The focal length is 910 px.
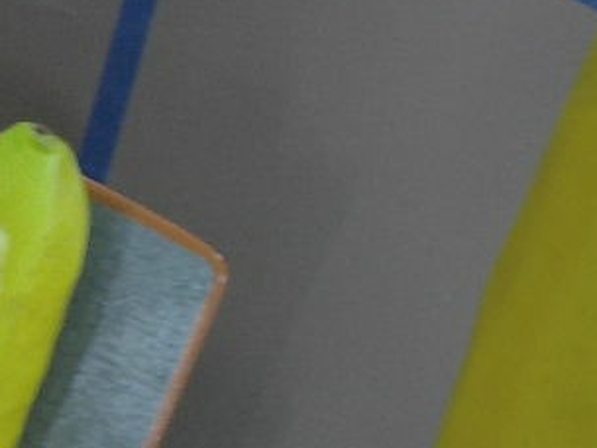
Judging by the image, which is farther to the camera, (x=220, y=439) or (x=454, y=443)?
(x=220, y=439)

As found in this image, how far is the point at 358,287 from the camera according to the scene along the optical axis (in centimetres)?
33.4

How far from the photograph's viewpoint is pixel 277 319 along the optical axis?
1.071 ft

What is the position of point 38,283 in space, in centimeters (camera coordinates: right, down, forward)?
(-6.2, 1.5, 23.1)

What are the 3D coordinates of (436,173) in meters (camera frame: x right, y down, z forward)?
(0.052, -0.019, 0.339)

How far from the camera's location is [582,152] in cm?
10.7

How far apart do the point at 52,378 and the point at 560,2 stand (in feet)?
0.753

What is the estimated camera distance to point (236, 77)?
31.3cm

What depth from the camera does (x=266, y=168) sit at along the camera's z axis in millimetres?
319

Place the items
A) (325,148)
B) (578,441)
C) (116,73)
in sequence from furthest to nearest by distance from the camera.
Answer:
(325,148)
(116,73)
(578,441)

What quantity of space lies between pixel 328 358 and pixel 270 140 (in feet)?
0.269

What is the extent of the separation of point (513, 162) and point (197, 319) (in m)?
0.150

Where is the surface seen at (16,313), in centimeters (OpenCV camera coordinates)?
(-6.7, 2.2, 23.0)

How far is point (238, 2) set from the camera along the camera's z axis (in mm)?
310

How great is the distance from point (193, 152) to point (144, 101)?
0.022m

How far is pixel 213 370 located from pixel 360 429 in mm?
62

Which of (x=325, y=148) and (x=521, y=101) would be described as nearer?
(x=325, y=148)

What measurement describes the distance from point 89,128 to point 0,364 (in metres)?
0.094

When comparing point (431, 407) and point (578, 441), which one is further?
point (431, 407)

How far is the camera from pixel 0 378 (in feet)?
0.764

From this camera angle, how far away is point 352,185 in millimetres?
330

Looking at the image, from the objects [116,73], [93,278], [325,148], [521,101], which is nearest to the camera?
[93,278]

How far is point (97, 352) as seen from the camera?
0.835ft
